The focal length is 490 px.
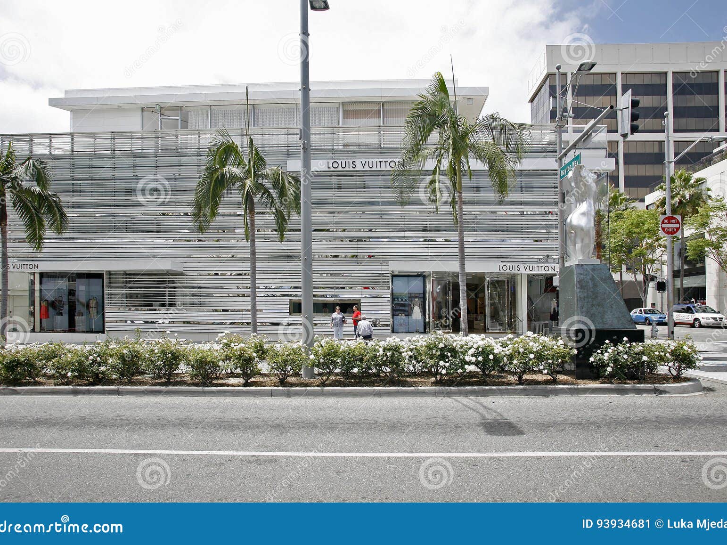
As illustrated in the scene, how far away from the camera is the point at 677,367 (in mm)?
10449

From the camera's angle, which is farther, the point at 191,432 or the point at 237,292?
the point at 237,292

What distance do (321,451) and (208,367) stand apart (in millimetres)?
5419

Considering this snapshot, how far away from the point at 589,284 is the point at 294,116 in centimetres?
1815

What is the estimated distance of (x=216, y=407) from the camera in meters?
8.95

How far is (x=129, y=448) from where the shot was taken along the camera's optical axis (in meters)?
6.31

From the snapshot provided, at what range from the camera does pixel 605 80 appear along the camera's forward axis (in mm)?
60031

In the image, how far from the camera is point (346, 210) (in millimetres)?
21395

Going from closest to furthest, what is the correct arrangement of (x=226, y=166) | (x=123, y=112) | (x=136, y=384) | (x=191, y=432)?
1. (x=191, y=432)
2. (x=136, y=384)
3. (x=226, y=166)
4. (x=123, y=112)

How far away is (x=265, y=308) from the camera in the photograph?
21.4 meters

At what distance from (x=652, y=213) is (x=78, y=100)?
36.9 m

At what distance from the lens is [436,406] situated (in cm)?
876

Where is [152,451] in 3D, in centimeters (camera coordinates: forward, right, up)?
(615, -262, -223)

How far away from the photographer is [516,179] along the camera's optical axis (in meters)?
20.8

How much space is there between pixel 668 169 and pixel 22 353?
24146 mm

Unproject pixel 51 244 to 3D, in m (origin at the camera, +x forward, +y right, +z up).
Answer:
(22.25, -14.03, 1.25)

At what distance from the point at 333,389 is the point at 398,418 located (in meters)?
2.49

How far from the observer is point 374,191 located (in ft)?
70.0

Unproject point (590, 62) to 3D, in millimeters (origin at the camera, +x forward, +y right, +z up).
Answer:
(13771, 6348, 5885)

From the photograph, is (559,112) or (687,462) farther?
(559,112)

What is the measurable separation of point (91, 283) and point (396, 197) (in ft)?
47.2

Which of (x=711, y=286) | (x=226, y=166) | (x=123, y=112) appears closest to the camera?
(x=226, y=166)

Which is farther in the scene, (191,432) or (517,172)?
(517,172)
